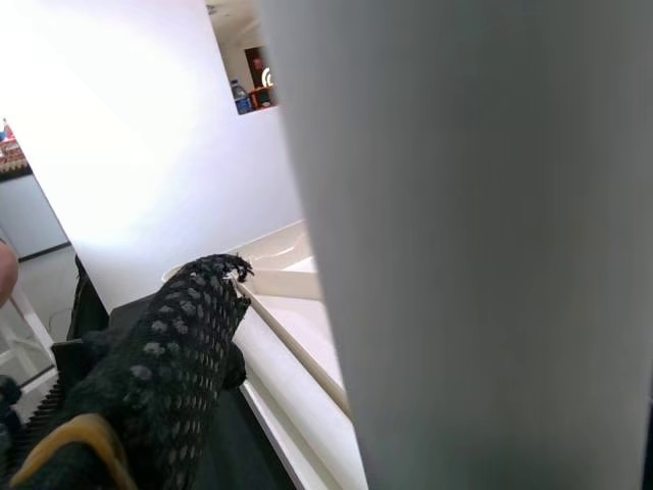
Question: What's the depth to the point at 191,297? Tell me briefly.
Answer: Looks like 8.9 centimetres.

Question: What's the depth to the point at 392,161? Tell me briefly.
Answer: Looks like 5.5 centimetres.

Question: What's the depth to the point at 416,304? Tell me briefly.
Answer: Looks like 6.3 centimetres.

Question: What's the depth to the point at 167,413? Tell me briefly.
Answer: Looks like 7.4 centimetres.

Question: What's the depth to the point at 86,472? Tell me briefly.
Answer: Looks like 6.5 centimetres.

Question: What's the depth to the point at 432,47? Tell me briefly.
Answer: Looks like 6.8 centimetres.

Question: What's the depth of the point at 614,22 in this frame? Tell me briefly.
Answer: Estimated at 3.5 centimetres.

Question: Straight-line distance, the point at 432,47 to the point at 191,297? Tell me briefly.
Answer: ~6.8 centimetres

